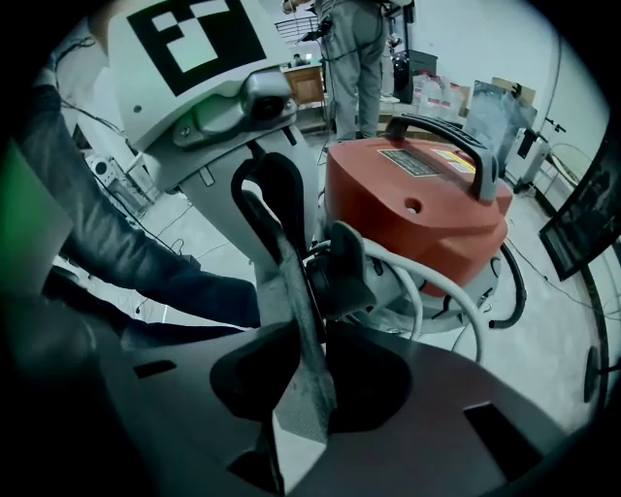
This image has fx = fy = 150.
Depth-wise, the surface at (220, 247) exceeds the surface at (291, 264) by 25.8 in.
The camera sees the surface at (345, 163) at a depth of 4.7 in.
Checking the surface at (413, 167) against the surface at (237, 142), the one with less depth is the surface at (237, 142).
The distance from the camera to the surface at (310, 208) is 4.8 in.
